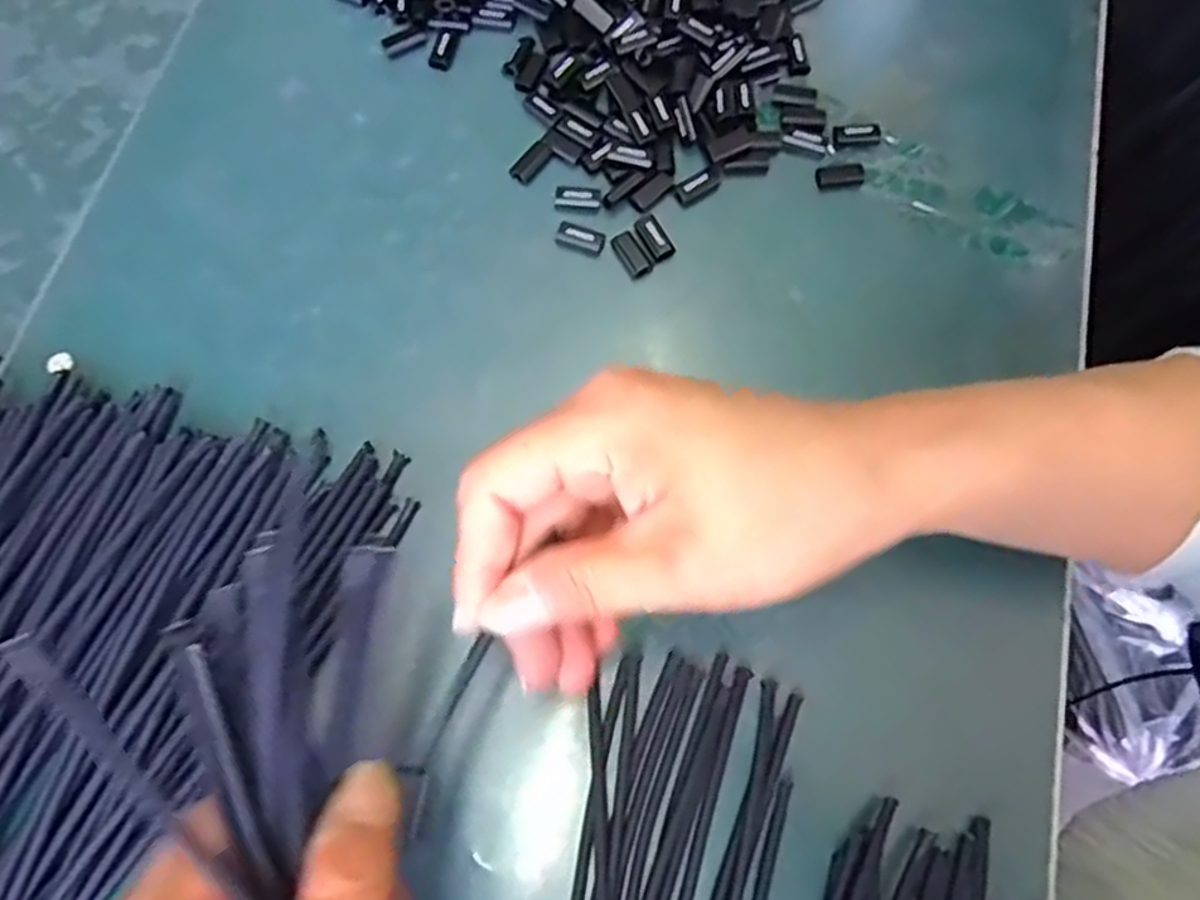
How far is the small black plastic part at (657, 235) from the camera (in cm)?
33.4
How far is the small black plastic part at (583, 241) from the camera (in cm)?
33.4
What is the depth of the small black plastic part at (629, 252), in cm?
33.2
